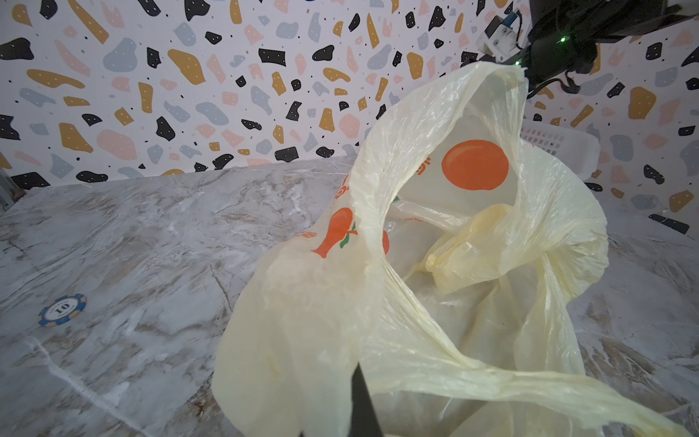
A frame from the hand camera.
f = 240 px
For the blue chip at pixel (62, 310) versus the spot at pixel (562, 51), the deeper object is the spot at pixel (562, 51).
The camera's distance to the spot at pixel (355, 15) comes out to 0.506 metres.
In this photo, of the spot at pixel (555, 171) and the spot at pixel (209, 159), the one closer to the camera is the spot at pixel (555, 171).
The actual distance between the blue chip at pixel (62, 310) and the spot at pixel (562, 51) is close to 0.687 metres.
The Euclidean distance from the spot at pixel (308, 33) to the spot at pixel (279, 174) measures 0.272 metres.
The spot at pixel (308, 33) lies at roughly 0.497 metres from the camera.
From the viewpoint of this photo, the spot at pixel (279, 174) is 0.542 metres away.
